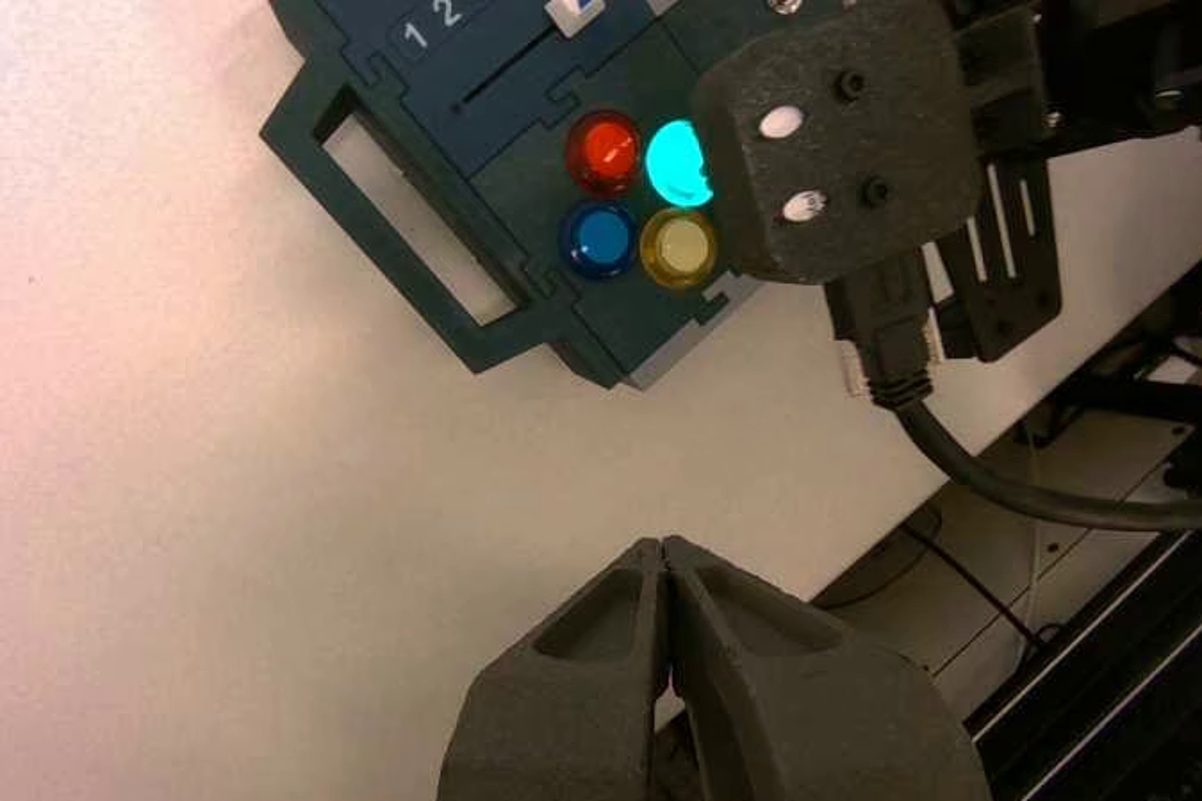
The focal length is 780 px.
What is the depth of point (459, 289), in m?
0.380
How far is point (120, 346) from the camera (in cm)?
35.3
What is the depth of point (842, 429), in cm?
45.2
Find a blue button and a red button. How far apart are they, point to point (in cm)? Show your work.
Blue button: at (600, 223), depth ≈ 30.0 cm
Red button: at (605, 134), depth ≈ 29.5 cm
Offset in the image plane ≈ 3.3 cm
Depth offset = 30.0 - 29.5 = 0.5 cm
Straight-line distance = √(offset in the image plane² + depth offset²) = √(3.3² + 0.5²) = 3.3 cm
